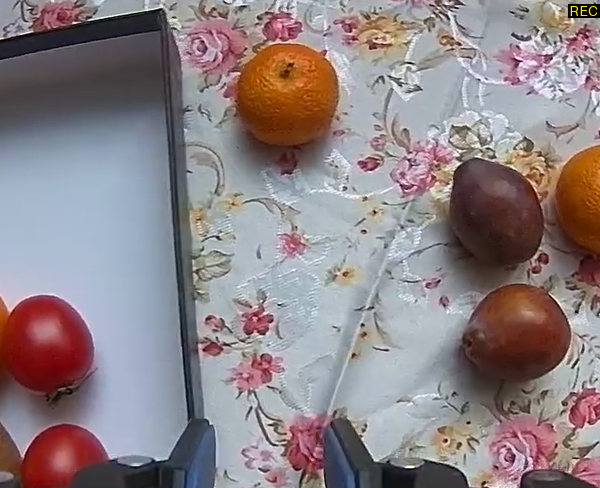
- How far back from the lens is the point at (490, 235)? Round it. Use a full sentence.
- Measured from the camera, the point at (490, 235) is 9 inches away.
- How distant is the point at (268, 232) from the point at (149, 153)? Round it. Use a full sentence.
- The estimated distance from the point at (268, 232) to the point at (149, 153) is 2 inches.
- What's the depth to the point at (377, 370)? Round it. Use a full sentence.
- The camera sees the point at (377, 370) at a depth of 9 inches.
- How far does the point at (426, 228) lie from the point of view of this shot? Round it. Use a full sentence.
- The point at (426, 228) has a depth from the camera of 10 inches.
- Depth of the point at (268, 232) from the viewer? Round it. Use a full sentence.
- Measured from the camera, the point at (268, 232) is 10 inches away.
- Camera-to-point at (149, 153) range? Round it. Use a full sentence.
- The depth of the point at (149, 153) is 10 inches.
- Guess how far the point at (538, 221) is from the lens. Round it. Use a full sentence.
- The depth of the point at (538, 221) is 9 inches.
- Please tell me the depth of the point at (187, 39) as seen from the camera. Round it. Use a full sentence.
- The camera sees the point at (187, 39) at a depth of 11 inches.
